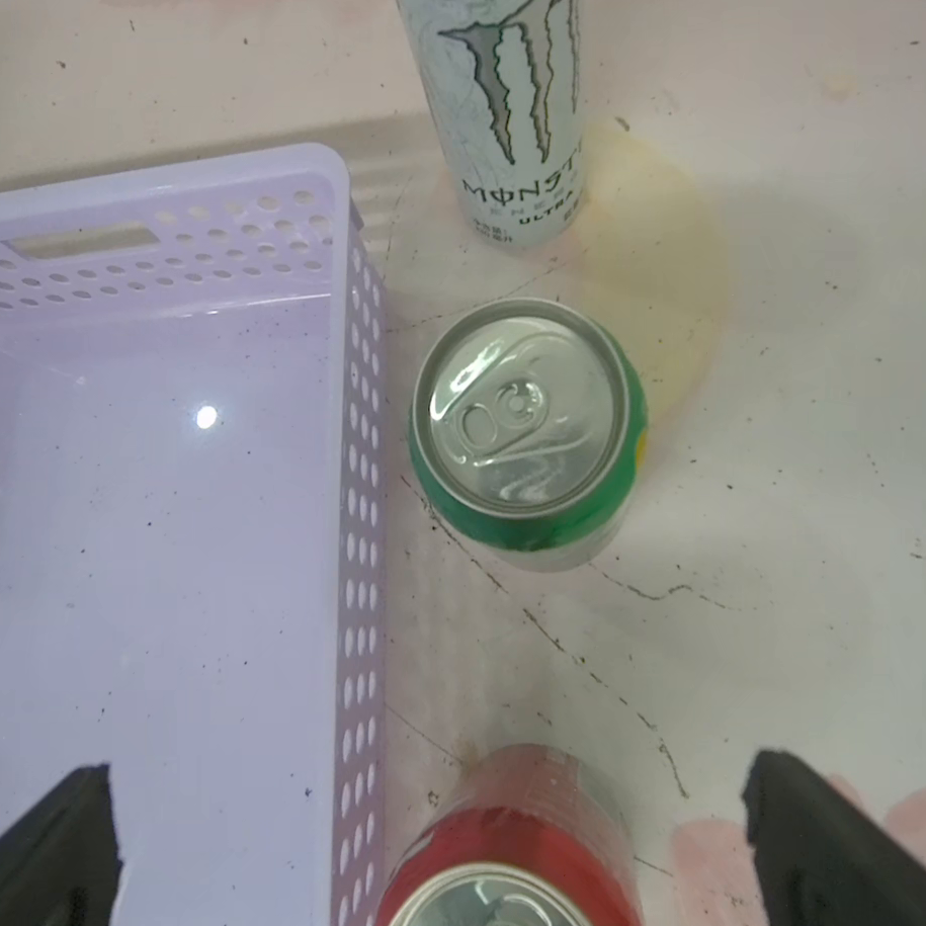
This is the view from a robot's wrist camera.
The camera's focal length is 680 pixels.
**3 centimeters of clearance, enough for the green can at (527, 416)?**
no

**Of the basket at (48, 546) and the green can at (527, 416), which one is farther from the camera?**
the basket

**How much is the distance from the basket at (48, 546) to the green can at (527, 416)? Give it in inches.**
10.3 inches

